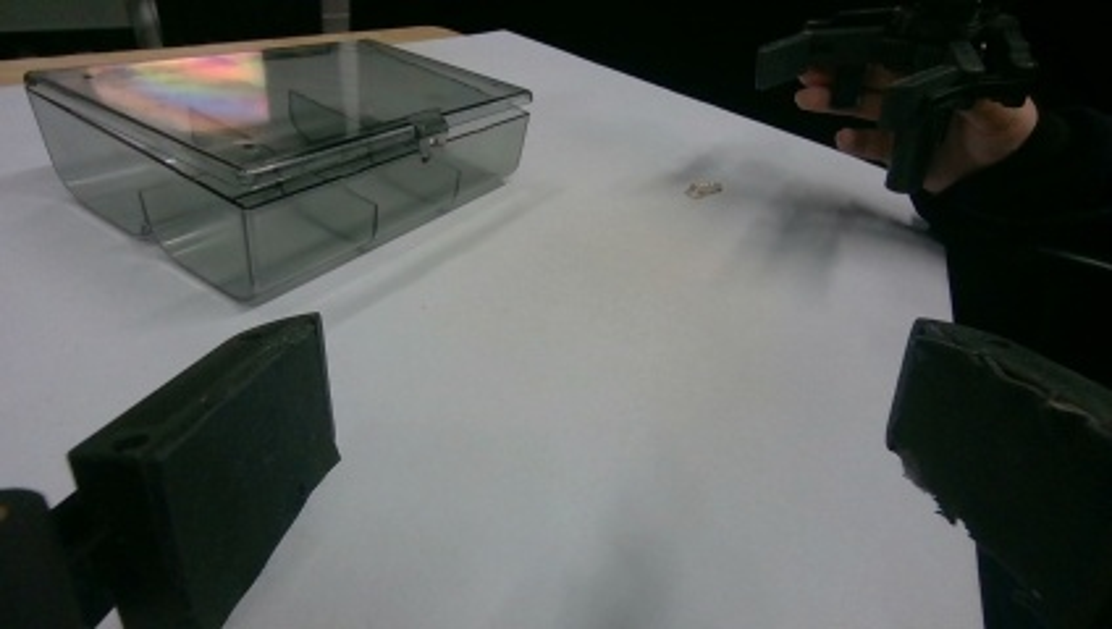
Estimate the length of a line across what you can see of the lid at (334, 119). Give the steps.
True span ≈ 18.9 cm
Edge pixels: (124, 140), (529, 100)
Span in the image = √((529 − 124)² + (140 − 100)²) = 407 px
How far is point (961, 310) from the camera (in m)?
0.416
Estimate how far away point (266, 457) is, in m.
0.070
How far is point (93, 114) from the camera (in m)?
0.207
